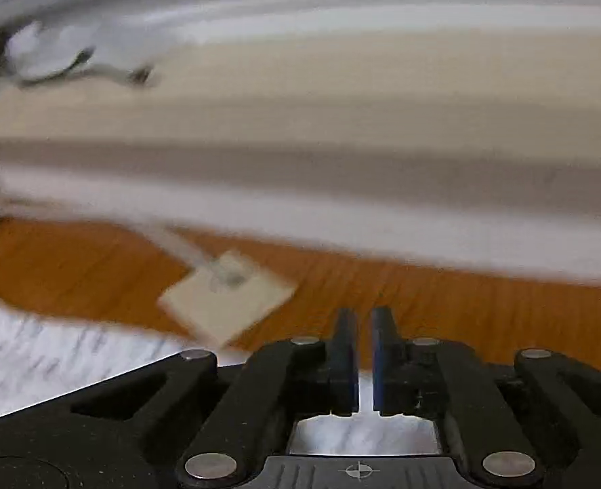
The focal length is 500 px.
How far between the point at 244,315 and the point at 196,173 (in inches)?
5.53

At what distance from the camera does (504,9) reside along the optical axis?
0.280 meters

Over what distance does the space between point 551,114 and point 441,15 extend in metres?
0.152

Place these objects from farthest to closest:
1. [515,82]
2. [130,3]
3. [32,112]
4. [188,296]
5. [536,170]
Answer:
[130,3] → [32,112] → [188,296] → [536,170] → [515,82]

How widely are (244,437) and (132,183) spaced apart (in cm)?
37.4

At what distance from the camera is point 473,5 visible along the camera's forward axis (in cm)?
28.9

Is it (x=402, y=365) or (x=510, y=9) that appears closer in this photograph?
(x=402, y=365)

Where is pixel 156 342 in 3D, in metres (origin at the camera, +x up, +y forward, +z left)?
(-0.050, 0.251, 0.074)

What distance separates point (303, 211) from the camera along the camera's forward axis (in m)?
0.333

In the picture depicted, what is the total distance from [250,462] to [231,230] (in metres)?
0.292

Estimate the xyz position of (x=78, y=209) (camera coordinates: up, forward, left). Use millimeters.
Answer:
(28, 425, 199)

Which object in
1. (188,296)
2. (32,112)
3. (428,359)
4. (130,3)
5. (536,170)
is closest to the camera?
(428,359)

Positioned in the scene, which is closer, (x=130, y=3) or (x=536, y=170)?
(x=536, y=170)

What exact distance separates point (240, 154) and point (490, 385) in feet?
0.922

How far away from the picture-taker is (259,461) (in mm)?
65

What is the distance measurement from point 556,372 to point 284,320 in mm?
186

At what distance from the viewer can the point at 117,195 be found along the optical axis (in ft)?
1.388

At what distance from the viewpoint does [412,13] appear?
308 millimetres

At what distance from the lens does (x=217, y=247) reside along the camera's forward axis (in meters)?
0.330

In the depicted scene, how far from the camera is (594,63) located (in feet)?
0.663

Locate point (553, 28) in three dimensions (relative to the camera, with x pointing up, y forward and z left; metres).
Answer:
(0.132, 0.264, -0.154)

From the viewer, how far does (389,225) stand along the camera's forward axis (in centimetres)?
30.5
